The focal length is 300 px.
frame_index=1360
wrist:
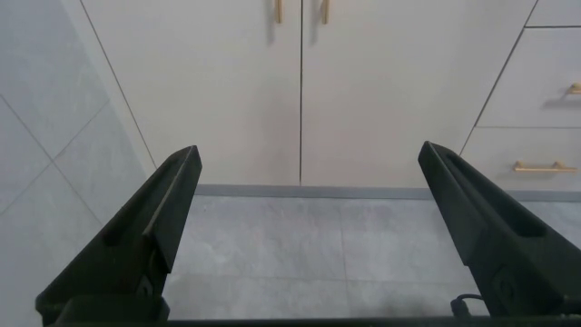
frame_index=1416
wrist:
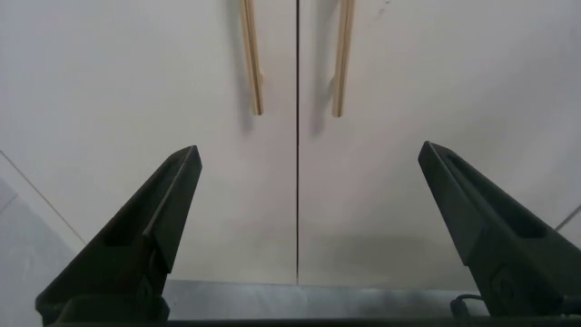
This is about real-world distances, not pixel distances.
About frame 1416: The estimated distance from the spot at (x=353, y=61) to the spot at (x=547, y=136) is 25 cm.
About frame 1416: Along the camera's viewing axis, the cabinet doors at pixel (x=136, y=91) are 31 cm out.
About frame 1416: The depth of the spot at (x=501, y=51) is 27 cm.
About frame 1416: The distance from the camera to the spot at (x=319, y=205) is 44 cm.
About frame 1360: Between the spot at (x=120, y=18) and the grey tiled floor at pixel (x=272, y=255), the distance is 68 cm.
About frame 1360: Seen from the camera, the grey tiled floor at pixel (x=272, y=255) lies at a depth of 87 cm.
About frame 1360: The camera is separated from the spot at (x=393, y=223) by 93 cm.
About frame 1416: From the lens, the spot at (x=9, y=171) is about 40 cm away.
